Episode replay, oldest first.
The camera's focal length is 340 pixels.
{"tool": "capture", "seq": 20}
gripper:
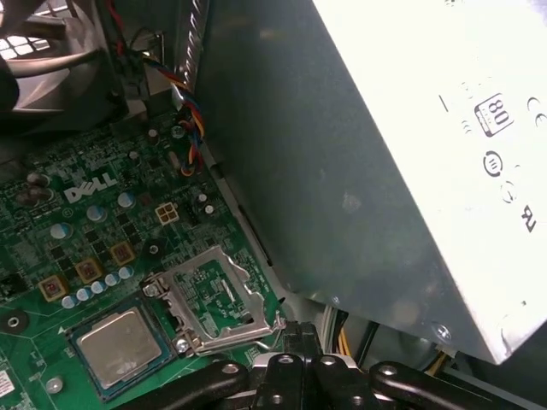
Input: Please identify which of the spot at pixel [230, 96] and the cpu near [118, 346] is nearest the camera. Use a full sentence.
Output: Between the spot at pixel [230, 96] and the cpu near [118, 346], the one that comes first in depth is the spot at pixel [230, 96].
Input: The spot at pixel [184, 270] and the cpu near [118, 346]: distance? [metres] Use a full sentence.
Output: The real-world distance between the spot at pixel [184, 270] and the cpu near [118, 346] is approximately 0.050 meters.
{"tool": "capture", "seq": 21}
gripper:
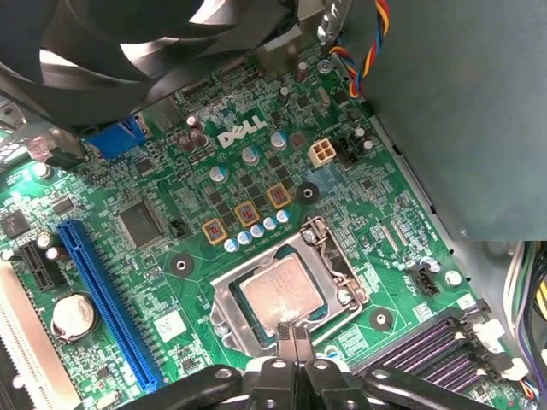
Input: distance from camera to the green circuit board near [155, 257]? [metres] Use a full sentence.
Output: The green circuit board near [155, 257] is at a depth of 0.173 meters.
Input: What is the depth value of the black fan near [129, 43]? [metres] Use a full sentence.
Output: The black fan near [129, 43] lies at roughly 0.095 meters from the camera.
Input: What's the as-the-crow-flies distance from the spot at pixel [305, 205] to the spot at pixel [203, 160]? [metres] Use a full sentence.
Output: The spot at pixel [305, 205] and the spot at pixel [203, 160] are 0.059 meters apart.
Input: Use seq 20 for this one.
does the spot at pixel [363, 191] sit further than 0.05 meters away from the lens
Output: yep
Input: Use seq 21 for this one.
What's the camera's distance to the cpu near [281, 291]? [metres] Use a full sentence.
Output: The cpu near [281, 291] has a depth from the camera of 0.166 meters.
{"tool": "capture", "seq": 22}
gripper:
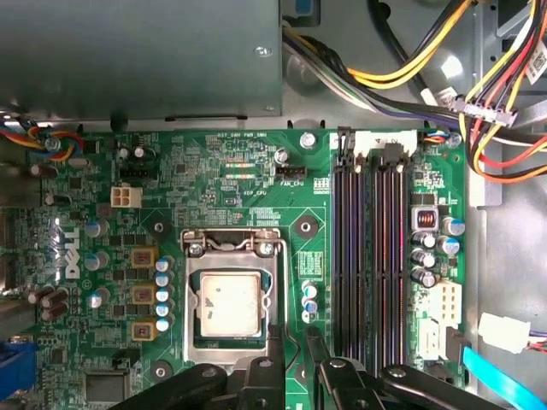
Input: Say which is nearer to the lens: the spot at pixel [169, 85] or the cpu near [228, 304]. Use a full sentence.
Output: For the spot at pixel [169, 85] versus the cpu near [228, 304], closer to the camera is the spot at pixel [169, 85].
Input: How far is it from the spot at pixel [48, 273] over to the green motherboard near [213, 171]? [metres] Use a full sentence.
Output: Between the spot at pixel [48, 273] and the green motherboard near [213, 171], the distance is 0.102 meters.
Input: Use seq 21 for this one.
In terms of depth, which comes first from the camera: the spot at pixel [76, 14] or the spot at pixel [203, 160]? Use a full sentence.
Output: When the spot at pixel [76, 14] and the spot at pixel [203, 160] are compared by distance to the camera, the closer is the spot at pixel [76, 14].
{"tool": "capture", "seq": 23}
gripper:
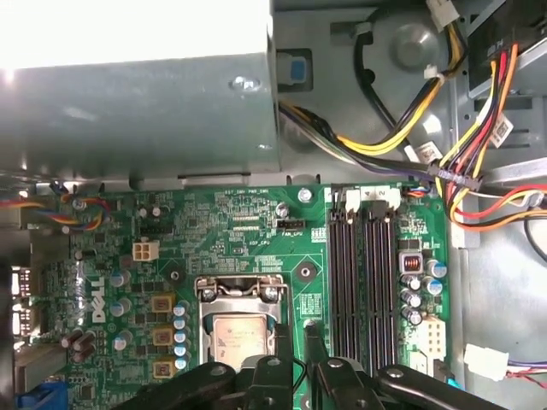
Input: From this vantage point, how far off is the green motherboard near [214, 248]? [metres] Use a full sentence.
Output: The distance between the lens and the green motherboard near [214, 248] is 0.195 meters.
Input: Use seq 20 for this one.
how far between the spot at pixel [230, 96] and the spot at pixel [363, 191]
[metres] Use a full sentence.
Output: The distance from the spot at pixel [230, 96] to the spot at pixel [363, 191] is 0.081 meters.
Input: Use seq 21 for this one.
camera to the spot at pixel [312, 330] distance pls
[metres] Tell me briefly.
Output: The depth of the spot at pixel [312, 330] is 0.166 meters.
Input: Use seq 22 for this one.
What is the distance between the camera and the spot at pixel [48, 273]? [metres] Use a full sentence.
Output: Judging by eye, the spot at pixel [48, 273] is 0.175 meters from the camera.
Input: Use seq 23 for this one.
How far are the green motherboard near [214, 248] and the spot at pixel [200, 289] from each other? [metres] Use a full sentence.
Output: The green motherboard near [214, 248] and the spot at pixel [200, 289] sit about 0.024 meters from each other.
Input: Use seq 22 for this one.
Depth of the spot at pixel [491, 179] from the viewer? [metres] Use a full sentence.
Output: The spot at pixel [491, 179] lies at roughly 0.153 meters from the camera.
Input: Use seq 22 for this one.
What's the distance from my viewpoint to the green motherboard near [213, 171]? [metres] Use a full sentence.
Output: The range from the camera to the green motherboard near [213, 171] is 0.173 meters.
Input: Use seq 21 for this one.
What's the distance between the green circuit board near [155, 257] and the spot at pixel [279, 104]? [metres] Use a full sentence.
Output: A straight line from the green circuit board near [155, 257] to the spot at pixel [279, 104] would be 0.103 meters long.
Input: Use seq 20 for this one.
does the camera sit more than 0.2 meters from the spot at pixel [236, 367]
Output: nope
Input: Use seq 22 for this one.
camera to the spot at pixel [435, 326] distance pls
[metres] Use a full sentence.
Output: The spot at pixel [435, 326] has a depth from the camera of 0.163 meters.
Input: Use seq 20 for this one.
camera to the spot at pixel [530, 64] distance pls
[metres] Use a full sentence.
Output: The z-distance from the camera to the spot at pixel [530, 64] is 0.091 meters.
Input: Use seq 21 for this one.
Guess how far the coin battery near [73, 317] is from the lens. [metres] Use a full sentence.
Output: The distance between the camera and the coin battery near [73, 317] comes out to 0.163 meters.
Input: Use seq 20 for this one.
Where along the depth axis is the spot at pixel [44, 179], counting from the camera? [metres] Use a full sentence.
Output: Along the camera's viewing axis, the spot at pixel [44, 179] is 0.174 meters out.
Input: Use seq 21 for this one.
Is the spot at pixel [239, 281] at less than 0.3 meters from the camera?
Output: yep
